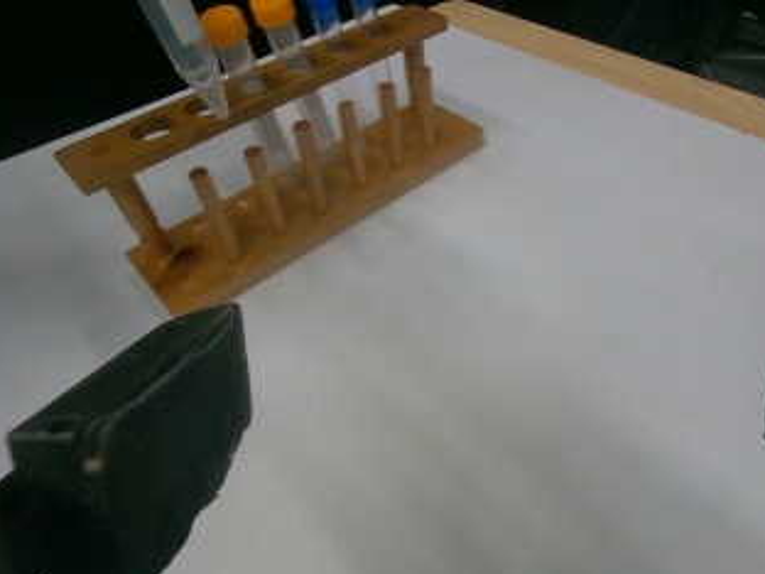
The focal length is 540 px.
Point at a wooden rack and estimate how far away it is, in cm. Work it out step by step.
Pixel: (202, 261)
Endpoints: (132, 229), (433, 102)
Size in the image = √((433 − 132)² + (229 − 102)²) = 327 px
Actual size ≈ 20.0 cm
Distance from the camera = focal length × actual size / size in the image = 540 × 20.0 / 327 = 33.0 cm
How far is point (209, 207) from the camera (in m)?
0.277
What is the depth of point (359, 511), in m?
0.221
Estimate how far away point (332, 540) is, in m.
0.214
